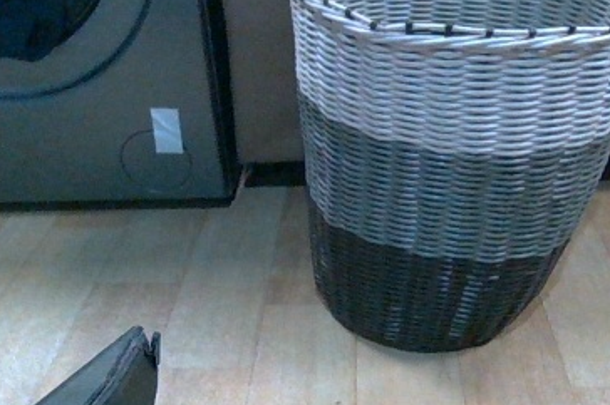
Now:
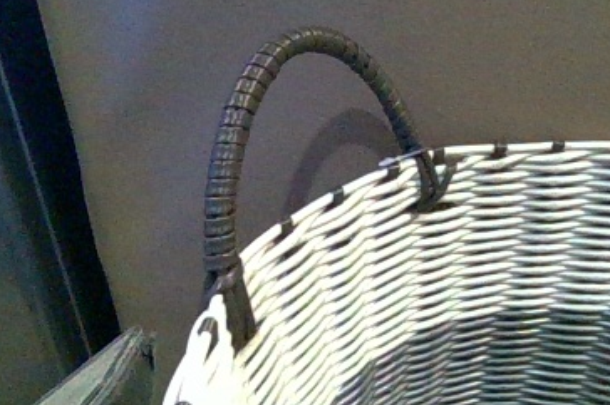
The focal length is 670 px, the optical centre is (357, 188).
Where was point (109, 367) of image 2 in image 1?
on the gripper
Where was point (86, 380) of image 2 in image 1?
on the gripper
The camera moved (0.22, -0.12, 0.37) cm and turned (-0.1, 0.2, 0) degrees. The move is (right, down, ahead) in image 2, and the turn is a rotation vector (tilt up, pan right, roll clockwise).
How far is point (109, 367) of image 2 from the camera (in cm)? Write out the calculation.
Match in image 1: it moves with the camera, so can't triangulate
Depth ≈ 8.4 cm
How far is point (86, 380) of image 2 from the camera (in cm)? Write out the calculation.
Match in image 1: it moves with the camera, so can't triangulate
Depth ≈ 8.2 cm
